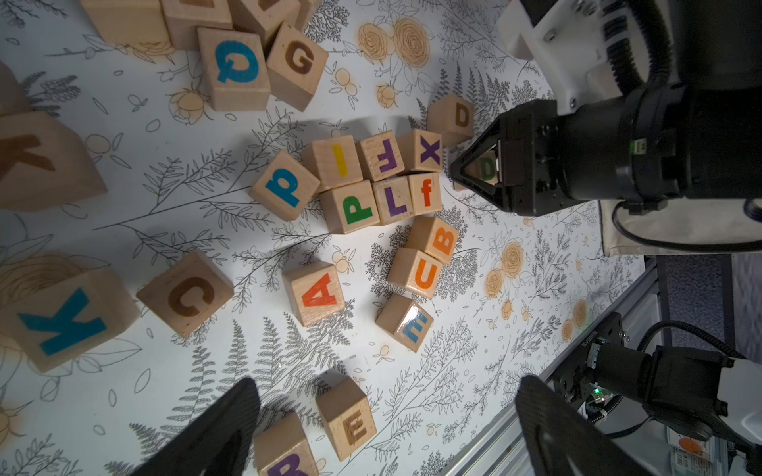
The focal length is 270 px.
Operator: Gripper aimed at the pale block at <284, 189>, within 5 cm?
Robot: Nope
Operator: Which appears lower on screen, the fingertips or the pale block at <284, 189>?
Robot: The fingertips
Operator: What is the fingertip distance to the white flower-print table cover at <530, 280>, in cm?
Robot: 30.1 cm
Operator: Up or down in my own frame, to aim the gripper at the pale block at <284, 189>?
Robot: Up
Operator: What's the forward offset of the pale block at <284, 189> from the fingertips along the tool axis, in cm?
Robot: 9.0 cm
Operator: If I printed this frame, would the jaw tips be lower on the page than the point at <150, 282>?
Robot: Yep
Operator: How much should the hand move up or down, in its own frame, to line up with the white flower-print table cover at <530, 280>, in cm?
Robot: Down 10.9 cm
